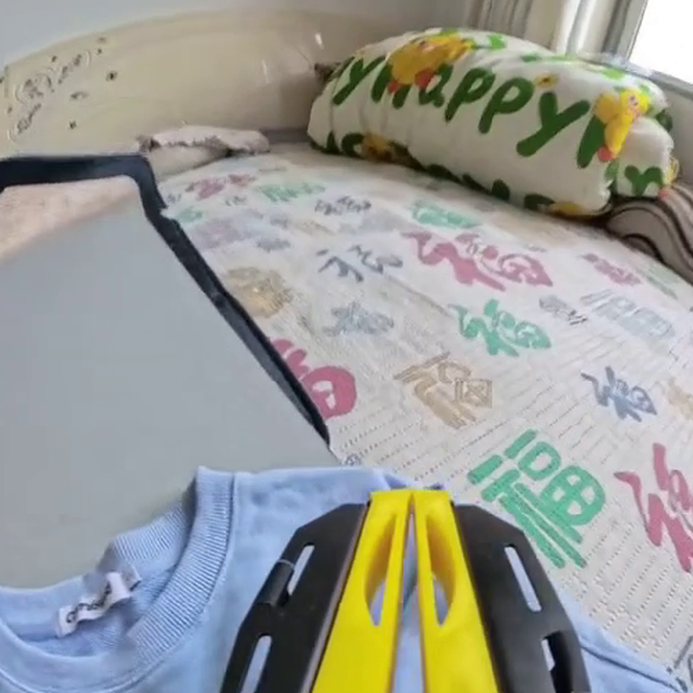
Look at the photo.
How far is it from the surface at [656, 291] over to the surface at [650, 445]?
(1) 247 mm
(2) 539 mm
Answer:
(2)
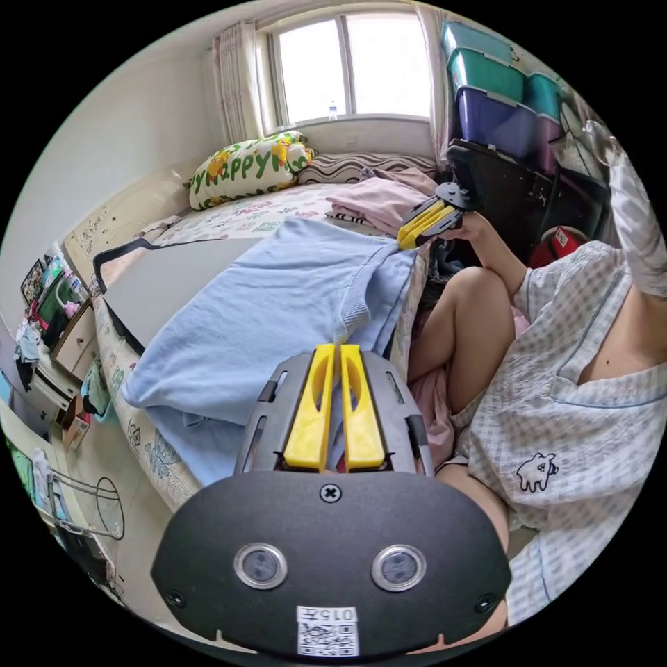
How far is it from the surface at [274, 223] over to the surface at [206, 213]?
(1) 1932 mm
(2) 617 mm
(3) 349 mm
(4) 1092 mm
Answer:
(4)
